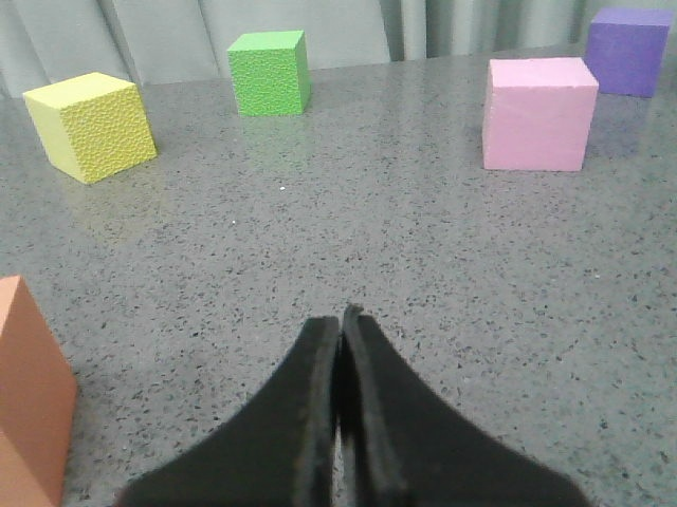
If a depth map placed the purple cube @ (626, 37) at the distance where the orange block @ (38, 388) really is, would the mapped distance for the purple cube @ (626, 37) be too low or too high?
too low
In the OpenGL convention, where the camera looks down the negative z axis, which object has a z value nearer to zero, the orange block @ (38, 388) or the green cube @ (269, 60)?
the orange block
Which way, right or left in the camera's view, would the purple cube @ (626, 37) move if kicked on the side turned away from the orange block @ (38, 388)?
left
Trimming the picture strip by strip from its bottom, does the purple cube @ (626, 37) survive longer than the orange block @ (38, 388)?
yes
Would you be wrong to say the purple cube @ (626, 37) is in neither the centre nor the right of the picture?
yes
